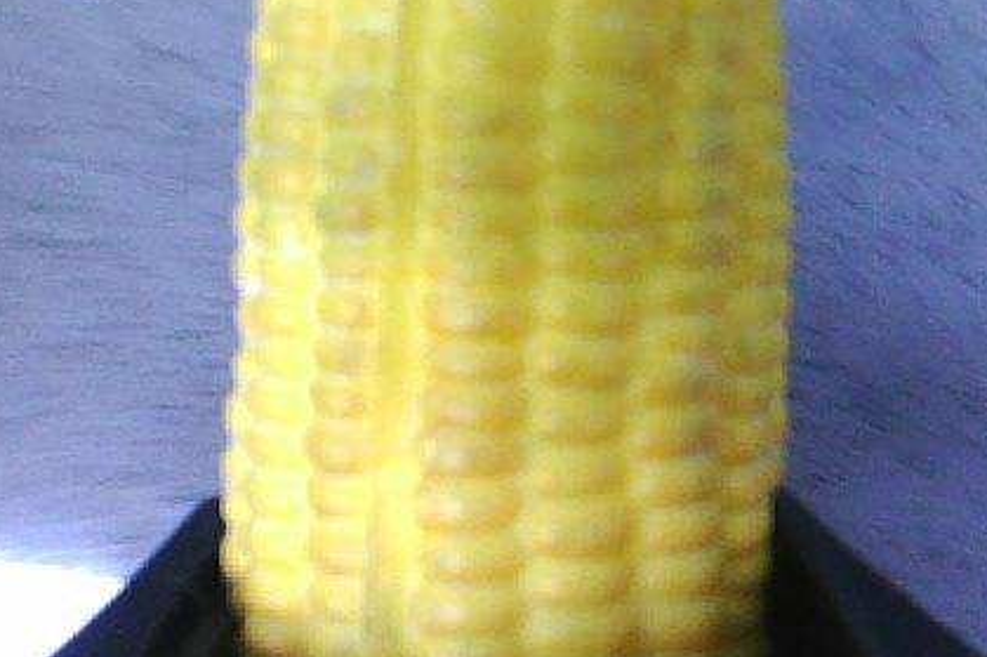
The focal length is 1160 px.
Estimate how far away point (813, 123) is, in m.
0.27
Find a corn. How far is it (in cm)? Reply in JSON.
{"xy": [505, 410], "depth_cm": 7.9}
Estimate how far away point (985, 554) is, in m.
0.27
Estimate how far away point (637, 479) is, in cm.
8.1
